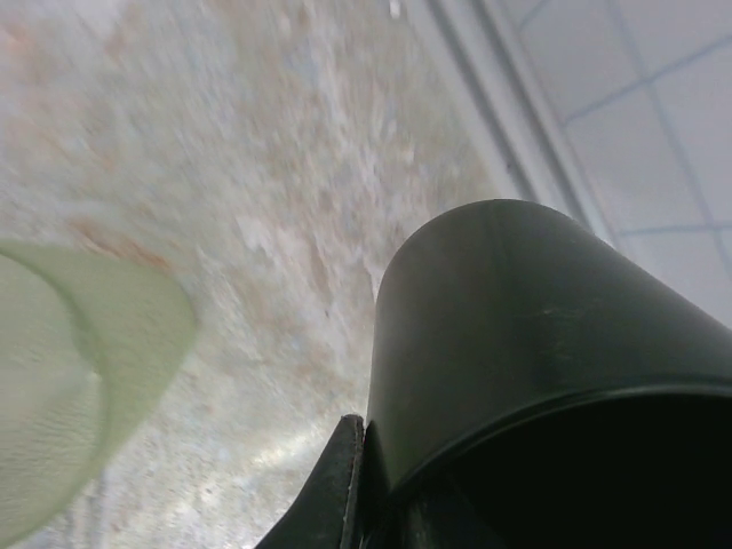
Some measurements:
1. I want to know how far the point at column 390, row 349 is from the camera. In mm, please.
95 mm
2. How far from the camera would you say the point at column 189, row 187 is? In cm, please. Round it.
22 cm
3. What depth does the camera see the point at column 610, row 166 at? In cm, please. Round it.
25 cm
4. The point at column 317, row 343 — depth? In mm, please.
227 mm
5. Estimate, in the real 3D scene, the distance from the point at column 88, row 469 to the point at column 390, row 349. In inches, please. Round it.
3 in
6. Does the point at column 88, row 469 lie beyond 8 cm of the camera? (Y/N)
Y
